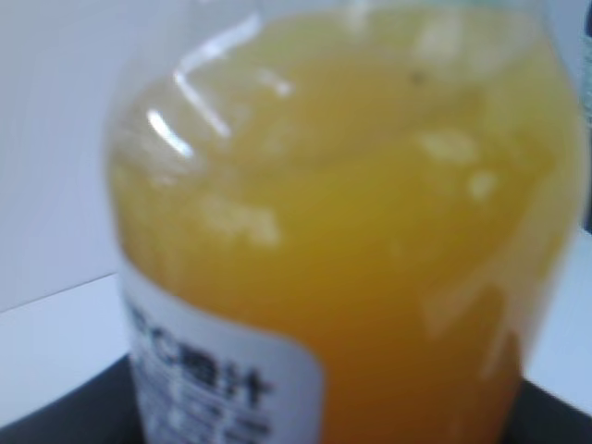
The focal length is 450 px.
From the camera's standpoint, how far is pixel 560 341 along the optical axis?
270 mm

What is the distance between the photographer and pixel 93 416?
0.067m

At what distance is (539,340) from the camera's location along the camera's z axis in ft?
0.897

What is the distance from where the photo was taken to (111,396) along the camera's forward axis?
2.90 inches

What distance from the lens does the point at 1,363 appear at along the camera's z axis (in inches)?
11.91

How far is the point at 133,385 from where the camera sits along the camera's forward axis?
79 millimetres

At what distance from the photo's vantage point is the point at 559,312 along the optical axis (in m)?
0.287

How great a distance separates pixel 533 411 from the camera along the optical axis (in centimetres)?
6.9

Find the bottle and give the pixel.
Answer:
[370, 231]
